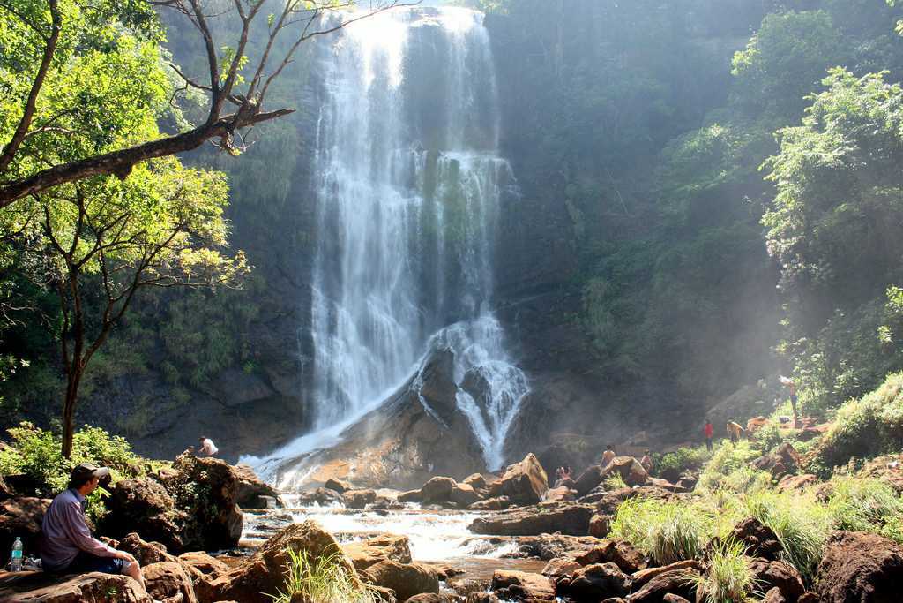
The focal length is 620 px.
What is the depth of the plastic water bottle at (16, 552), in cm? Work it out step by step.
Edge pixels: (17, 536), (15, 572)
Physical size ~ 39.2 cm
Size in pixels = sqrt((17 - 15)**2 + (572 - 536)**2) = 36 px
Depth = focal length * physical size / size in pixels = 620 * 39.2 / 36 = 675.1 cm
